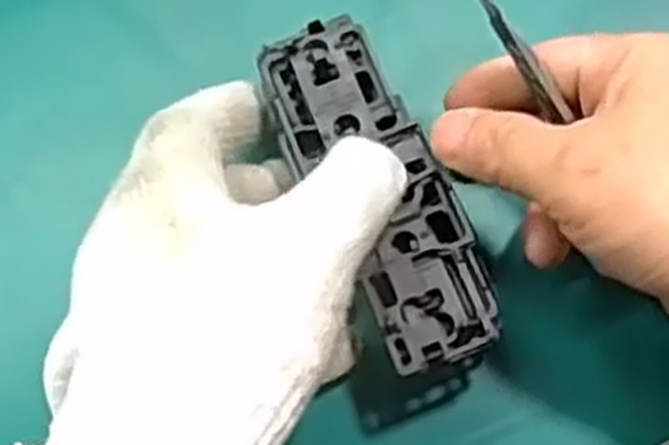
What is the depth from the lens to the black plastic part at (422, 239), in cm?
35.7
